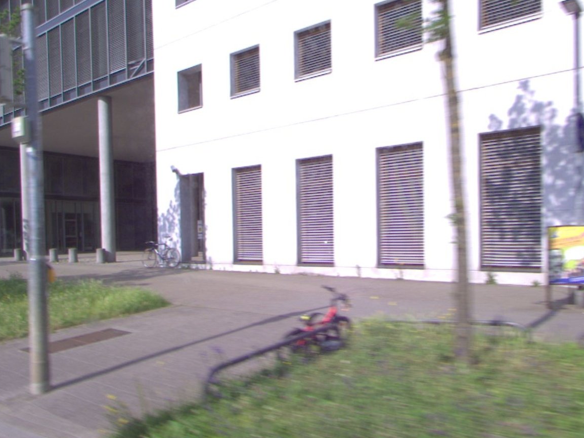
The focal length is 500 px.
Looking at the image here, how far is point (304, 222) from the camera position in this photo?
14295 mm

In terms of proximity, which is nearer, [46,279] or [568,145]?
[46,279]

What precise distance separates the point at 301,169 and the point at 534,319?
868 cm

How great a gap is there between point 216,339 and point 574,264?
5.41 m

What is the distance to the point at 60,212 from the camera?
4300 cm

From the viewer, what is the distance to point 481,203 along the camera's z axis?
10724mm

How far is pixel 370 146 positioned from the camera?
1261cm

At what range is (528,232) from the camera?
10.1m

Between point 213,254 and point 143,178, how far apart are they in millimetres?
27898

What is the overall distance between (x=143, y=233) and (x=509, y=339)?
40121 mm

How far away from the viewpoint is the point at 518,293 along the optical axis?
9.38 m

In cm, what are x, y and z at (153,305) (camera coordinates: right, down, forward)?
(-246, 150, 916)

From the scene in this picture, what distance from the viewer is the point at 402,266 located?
39.8 feet

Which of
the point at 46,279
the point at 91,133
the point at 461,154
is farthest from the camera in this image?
the point at 91,133

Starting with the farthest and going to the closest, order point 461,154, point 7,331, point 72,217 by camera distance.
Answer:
point 72,217, point 7,331, point 461,154

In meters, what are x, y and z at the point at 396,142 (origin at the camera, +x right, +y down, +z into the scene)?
(2.57, -1.80, 12.13)

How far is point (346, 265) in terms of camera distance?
13033mm

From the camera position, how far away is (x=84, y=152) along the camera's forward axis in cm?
3880

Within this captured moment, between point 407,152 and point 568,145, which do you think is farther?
point 407,152

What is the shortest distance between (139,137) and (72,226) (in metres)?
10.5

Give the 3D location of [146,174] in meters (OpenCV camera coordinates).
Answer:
(-11.86, -3.50, 42.72)

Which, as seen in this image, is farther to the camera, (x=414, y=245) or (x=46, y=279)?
(x=414, y=245)

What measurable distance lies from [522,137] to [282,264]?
7.35 meters
